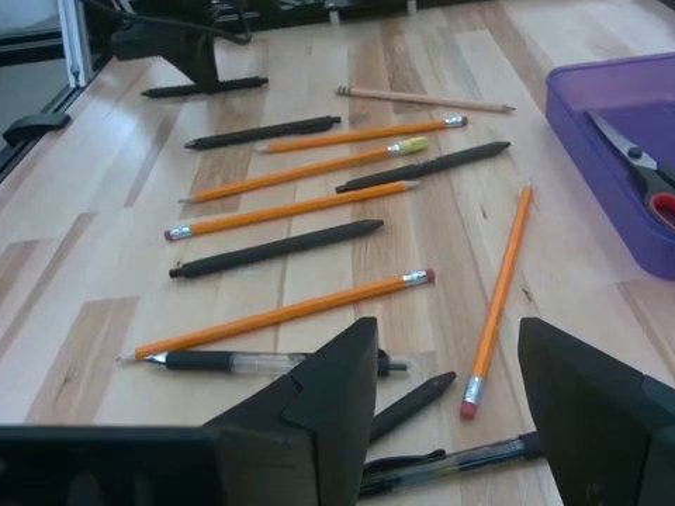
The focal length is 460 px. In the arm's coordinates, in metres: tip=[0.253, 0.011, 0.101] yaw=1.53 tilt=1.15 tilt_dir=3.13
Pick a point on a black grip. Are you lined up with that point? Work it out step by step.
Black grip: at (182, 360)
Going straight down, the gripper lands at: (451, 497)
Offset right in the image ≈ -0.140 m
Offset up in the image ≈ 0.068 m
Image right, in the arm's axes = (cos(yaw), sin(yaw)) = (cos(1.53), sin(1.53)) = (0.041, 0.999)
Image up, in the arm's axes = (-sin(yaw), cos(yaw)) = (-0.999, 0.041)
Move = offset right × image right + offset up × image up = -0.140 × (0.041, 0.999) + 0.068 × (-0.999, 0.041) = (-0.074, -0.137) m
Target = tip + move = (0.253, 0.011) + (-0.074, -0.137) = (0.179, -0.126) m
Distance to move = √((-0.074)² + (-0.137)²) = 0.156 m
Lined up (within 0.02 m)? 0.156 ≥ 0.02, so no
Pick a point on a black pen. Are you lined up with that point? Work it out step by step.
Black pen: at (409, 173)
Going straight down, the gripper lands at: (451, 497)
Offset right in the image ≈ -0.017 m
Offset up in the image ≈ 0.229 m
Image right, in the arm's axes = (cos(yaw), sin(yaw)) = (cos(1.53), sin(1.53)) = (0.041, 0.999)
Image up, in the arm's axes = (-sin(yaw), cos(yaw)) = (-0.999, 0.041)
Move = offset right × image right + offset up × image up = -0.017 × (0.041, 0.999) + 0.229 × (-0.999, 0.041) = (-0.229, -0.008) m
Target = tip + move = (0.253, 0.011) + (-0.229, -0.008) = (0.024, 0.003) m
Distance to move = √((-0.229)² + (-0.008)²) = 0.229 m
Lined up (within 0.02 m)? 0.229 ≥ 0.02, so no
